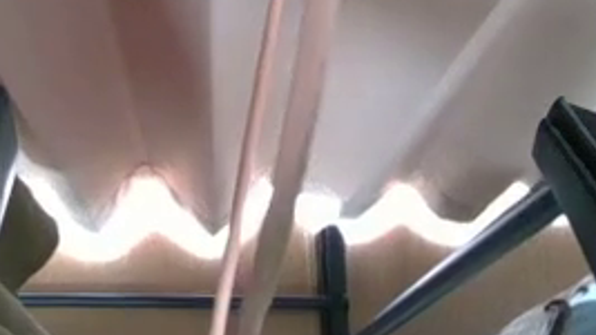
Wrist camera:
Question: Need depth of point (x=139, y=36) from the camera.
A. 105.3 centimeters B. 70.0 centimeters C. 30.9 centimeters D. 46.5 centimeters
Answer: B. 70.0 centimeters

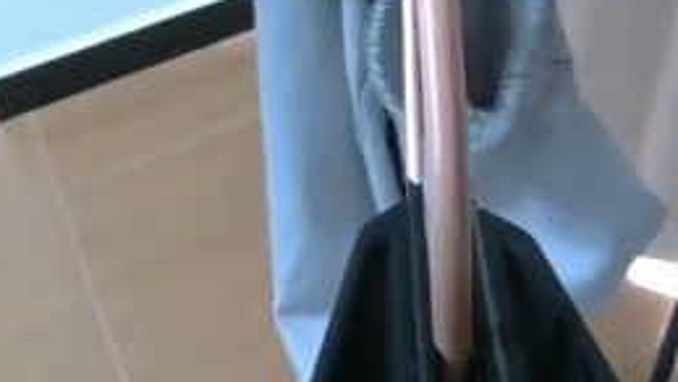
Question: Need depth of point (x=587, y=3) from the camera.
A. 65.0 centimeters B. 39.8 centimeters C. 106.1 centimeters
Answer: C. 106.1 centimeters

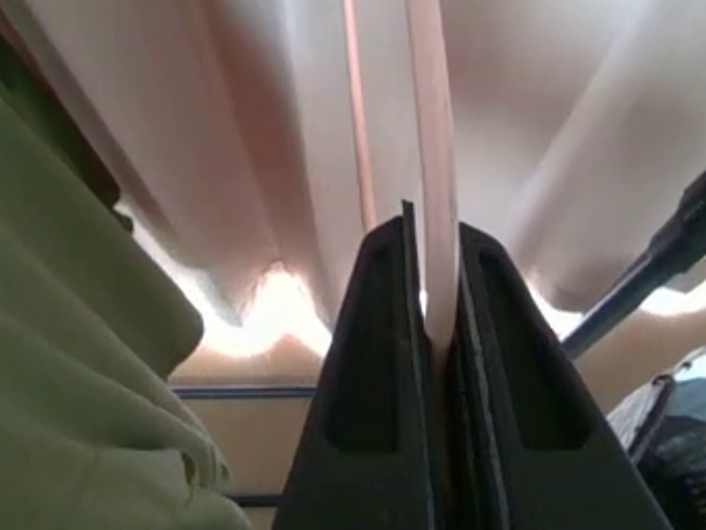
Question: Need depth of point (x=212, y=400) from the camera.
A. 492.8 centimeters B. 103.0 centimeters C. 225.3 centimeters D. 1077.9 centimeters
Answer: B. 103.0 centimeters

